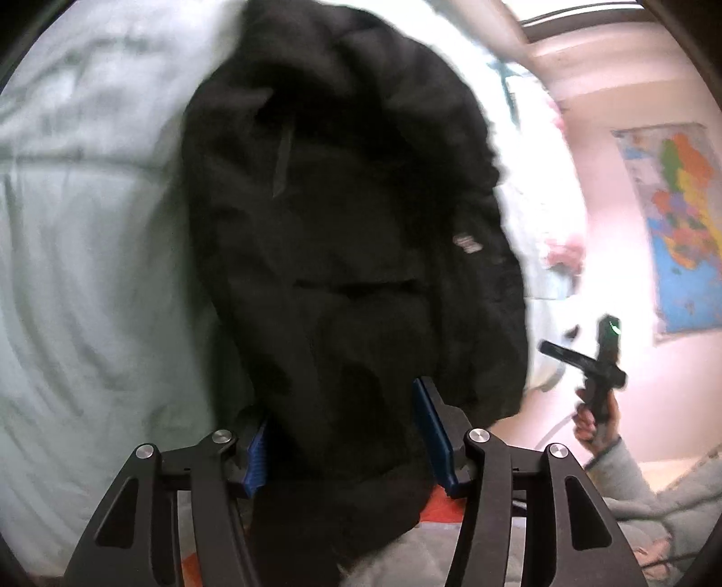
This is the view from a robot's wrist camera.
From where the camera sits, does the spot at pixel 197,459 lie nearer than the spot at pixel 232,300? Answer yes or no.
Yes.
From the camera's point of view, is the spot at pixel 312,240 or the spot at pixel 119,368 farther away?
The spot at pixel 312,240.
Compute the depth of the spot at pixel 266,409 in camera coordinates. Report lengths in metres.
0.095 m.
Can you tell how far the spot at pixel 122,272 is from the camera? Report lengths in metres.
0.098 m.
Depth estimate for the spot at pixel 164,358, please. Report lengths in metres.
0.108 m.
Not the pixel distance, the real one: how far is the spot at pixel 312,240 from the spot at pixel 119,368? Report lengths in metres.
0.126 m.
